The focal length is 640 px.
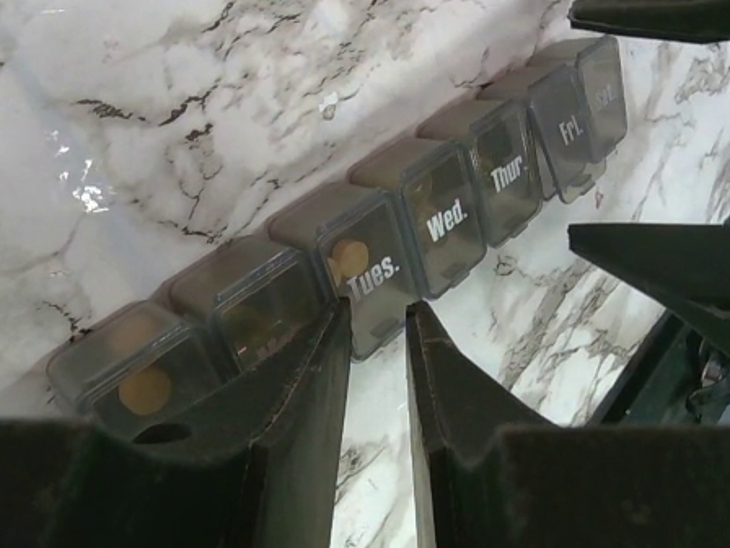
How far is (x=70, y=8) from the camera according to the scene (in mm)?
120

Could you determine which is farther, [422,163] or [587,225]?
[587,225]

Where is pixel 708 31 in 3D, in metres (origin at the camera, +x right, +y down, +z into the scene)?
(0.084, -0.059, 0.148)

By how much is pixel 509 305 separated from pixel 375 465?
0.260 feet

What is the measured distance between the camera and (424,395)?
0.092 meters

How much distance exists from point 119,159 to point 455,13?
11.0 centimetres

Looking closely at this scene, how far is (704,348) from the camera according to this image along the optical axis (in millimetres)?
394

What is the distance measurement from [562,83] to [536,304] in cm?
9.6

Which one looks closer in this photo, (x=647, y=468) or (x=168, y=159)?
(x=647, y=468)

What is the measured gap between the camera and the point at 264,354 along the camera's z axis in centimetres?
14.1

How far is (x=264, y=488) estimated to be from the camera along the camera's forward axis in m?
0.070

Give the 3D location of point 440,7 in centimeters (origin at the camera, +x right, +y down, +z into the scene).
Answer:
(2.2, -7.9, 18.3)

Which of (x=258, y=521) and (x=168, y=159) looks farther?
(x=168, y=159)

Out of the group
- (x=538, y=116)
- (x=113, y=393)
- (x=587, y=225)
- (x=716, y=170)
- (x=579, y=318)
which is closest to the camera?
(x=113, y=393)

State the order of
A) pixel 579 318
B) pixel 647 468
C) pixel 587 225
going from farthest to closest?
1. pixel 579 318
2. pixel 587 225
3. pixel 647 468

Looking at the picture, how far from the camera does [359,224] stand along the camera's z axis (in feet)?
0.498

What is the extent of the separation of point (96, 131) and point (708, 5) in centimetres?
14.3

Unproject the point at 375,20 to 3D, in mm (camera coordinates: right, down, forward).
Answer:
(3, -68, 168)

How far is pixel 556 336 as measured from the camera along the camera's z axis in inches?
10.89

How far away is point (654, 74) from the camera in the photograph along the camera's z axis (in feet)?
0.927

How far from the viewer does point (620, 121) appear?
0.730ft

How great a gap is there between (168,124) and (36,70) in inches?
1.08

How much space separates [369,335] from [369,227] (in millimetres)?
28
